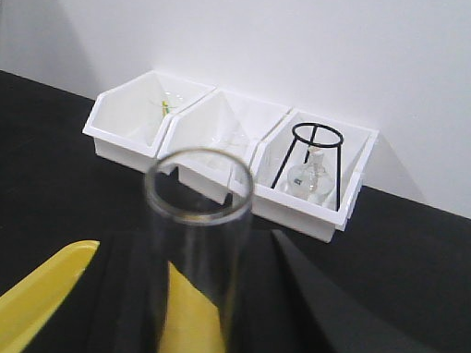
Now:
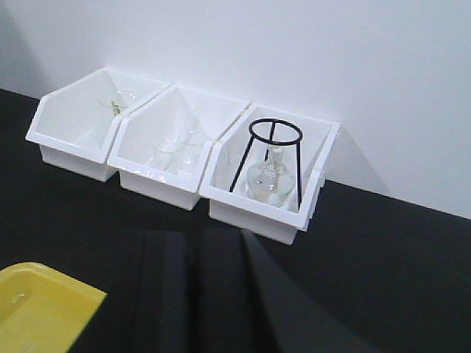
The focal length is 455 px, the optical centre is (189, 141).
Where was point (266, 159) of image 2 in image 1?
[306, 161]
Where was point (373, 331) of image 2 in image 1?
[407, 323]
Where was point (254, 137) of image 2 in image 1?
[297, 139]
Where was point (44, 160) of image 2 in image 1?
[97, 152]
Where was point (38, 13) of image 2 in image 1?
[95, 18]
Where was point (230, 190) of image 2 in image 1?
[272, 188]
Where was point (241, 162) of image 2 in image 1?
[283, 161]
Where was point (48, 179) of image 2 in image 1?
[101, 170]
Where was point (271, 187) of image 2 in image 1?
[311, 187]
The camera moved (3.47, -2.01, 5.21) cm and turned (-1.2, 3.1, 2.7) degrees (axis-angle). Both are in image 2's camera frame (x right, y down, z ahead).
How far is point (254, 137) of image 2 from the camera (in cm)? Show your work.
Match in image 1: (297, 139)
Lens distortion: small
Without the rotation = (297, 139) rotated by (1.2, -3.1, -2.7) degrees = (271, 125)
Disparity in x = 271 - 254 = 17 px
Pixels from centre = 271 - 189 = 82 px
Depth = (focal length · move right - pixels from centre · move ahead) / disparity = (455 · 3.47 - 82 · 5.21) / 17 = (1578.85 - 427.22) / 17 = 1151.63 / 17 = 67.7 cm
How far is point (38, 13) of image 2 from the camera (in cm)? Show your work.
Match in image 1: (95, 18)
Lens distortion: small
Without the rotation = (95, 18) rotated by (1.2, -3.1, -2.7) degrees = (62, 11)
Disparity in x = 62 - 38 = 24 px
Pixels from centre = 62 - 189 = -127 px
Depth = (focal length · move right - pixels from centre · move ahead) / disparity = (455 · 3.47 - (-127) · 5.21) / 24 = (1578.85 - (-661.67)) / 24 = 2240.52 / 24 = 93.4 cm
